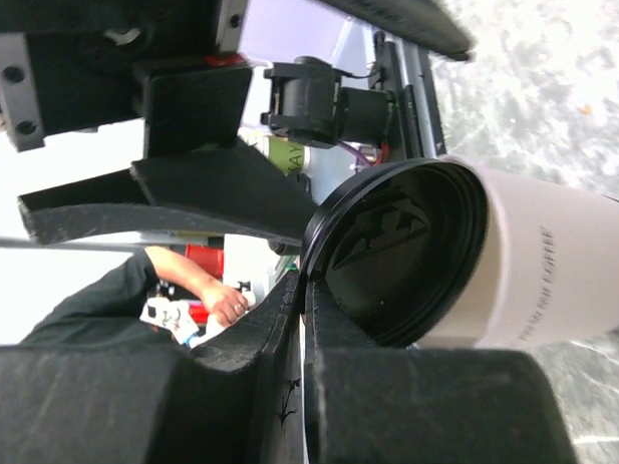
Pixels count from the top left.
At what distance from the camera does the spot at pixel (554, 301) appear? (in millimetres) Roughly 132 mm from the viewpoint.
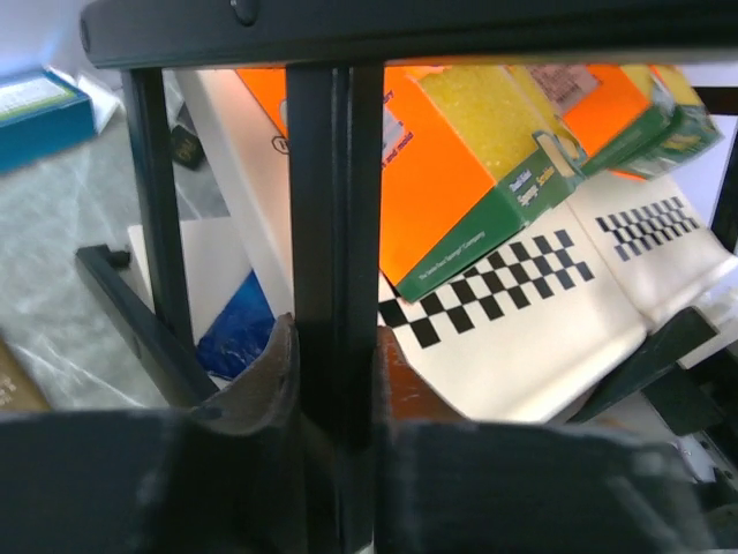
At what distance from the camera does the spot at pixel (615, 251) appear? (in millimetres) Roughly 306 mm from the viewpoint.
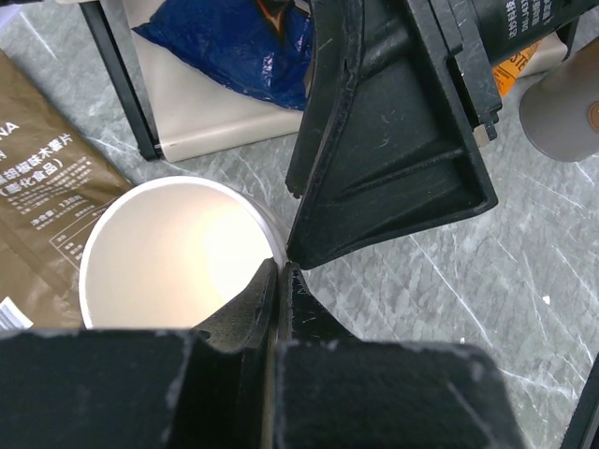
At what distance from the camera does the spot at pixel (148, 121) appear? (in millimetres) Roughly 363 mm from the viewpoint.
